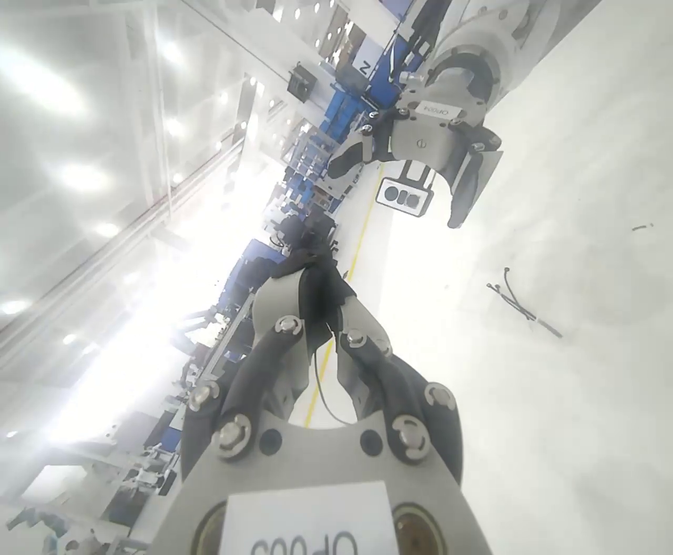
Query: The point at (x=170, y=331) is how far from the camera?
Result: 3.18 meters
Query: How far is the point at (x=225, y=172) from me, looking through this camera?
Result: 6.13 meters
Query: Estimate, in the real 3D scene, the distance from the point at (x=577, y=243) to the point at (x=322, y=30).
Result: 7.80 meters
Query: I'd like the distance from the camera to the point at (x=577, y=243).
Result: 0.26 meters
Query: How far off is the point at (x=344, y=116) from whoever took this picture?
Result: 4.42 meters
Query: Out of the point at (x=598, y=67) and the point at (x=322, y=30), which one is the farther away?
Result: The point at (x=322, y=30)
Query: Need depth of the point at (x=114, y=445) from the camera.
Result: 5.18 meters
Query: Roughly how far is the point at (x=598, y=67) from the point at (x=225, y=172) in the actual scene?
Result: 6.92 meters
